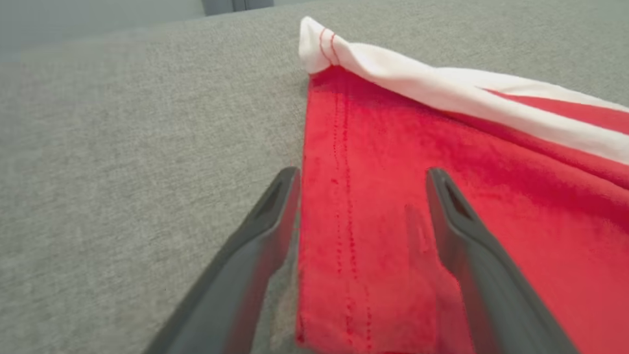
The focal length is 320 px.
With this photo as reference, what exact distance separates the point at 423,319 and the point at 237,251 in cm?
6.5

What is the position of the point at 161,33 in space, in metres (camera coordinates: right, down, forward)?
(-0.092, -0.087, 0.197)

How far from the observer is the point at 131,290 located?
111 millimetres

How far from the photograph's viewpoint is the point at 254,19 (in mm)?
210

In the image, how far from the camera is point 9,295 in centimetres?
10.9

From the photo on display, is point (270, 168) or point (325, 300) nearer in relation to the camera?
point (325, 300)

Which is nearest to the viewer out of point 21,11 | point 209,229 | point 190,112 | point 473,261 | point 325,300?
point 473,261

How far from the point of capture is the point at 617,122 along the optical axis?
136 mm

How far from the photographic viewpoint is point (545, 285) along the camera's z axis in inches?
4.19

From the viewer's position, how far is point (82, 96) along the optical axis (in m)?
0.159

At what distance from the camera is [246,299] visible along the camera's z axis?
7.1 cm

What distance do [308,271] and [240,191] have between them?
45 mm

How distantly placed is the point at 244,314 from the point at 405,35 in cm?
19.8

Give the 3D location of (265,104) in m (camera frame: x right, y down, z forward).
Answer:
(-0.024, -0.036, 0.159)

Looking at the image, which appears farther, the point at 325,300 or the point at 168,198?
the point at 168,198

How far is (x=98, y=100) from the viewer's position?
15.8 cm

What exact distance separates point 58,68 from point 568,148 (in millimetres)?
250
